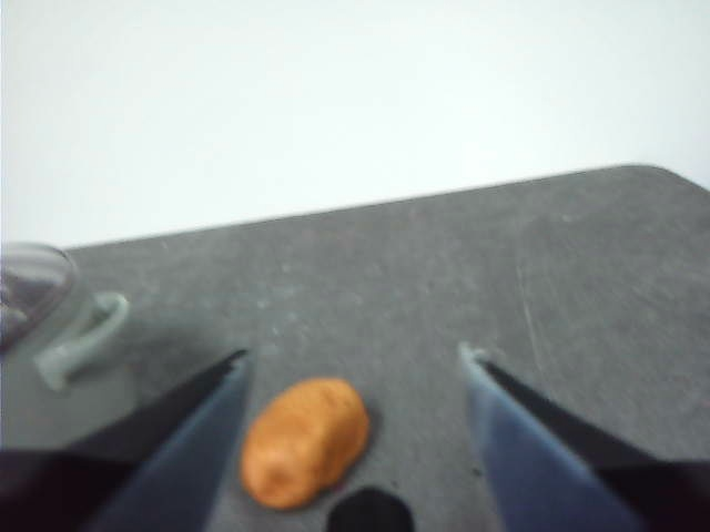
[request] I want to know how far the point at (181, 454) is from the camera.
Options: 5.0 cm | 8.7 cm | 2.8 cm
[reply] 8.7 cm
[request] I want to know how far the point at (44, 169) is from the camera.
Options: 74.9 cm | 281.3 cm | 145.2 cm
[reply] 74.9 cm
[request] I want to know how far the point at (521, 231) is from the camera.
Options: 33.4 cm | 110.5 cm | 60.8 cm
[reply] 60.8 cm
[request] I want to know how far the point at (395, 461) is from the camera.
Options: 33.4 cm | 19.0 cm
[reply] 33.4 cm
